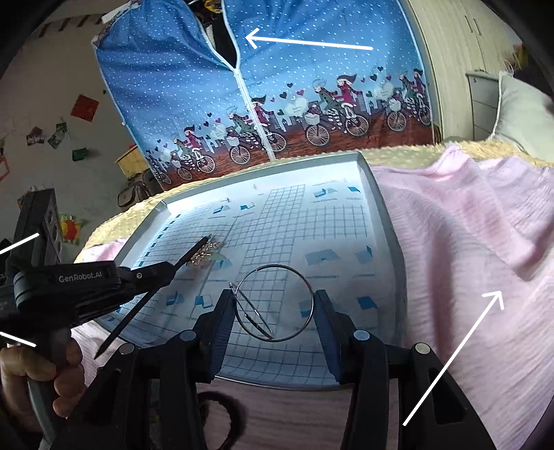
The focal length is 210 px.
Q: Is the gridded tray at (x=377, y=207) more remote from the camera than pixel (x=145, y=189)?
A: no
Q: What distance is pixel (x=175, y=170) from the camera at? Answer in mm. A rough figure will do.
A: 1044
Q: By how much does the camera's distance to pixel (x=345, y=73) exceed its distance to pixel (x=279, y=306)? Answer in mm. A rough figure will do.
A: 417
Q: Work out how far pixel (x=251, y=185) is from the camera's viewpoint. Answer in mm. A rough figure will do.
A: 300
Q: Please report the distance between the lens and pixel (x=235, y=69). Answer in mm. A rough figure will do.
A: 643
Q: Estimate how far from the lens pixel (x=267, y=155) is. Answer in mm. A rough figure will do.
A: 902
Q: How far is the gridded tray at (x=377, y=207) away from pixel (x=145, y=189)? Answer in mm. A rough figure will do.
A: 1375
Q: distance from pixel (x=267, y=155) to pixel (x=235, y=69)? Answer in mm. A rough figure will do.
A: 425
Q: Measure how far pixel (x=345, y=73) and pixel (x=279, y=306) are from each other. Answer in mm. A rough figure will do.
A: 831
